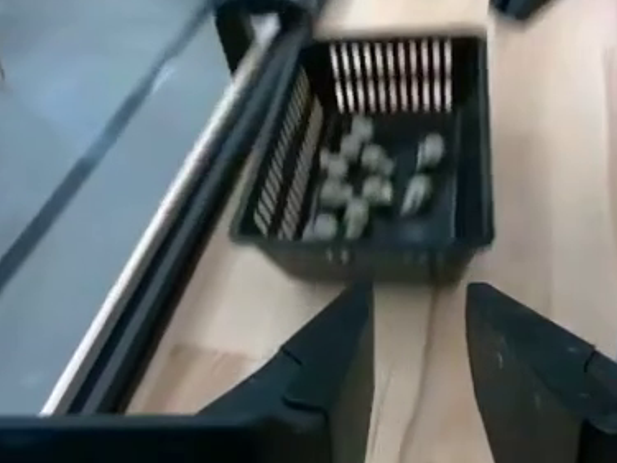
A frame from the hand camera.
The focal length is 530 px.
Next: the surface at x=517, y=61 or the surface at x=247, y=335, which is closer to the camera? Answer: the surface at x=247, y=335
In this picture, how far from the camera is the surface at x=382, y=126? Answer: 328 millimeters
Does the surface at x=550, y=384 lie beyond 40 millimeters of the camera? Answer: yes
